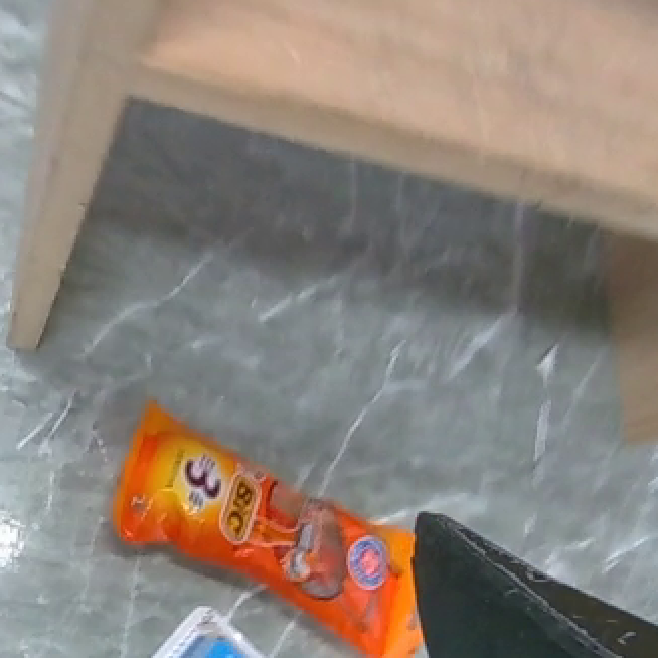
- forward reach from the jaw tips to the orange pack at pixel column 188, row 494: 5 inches
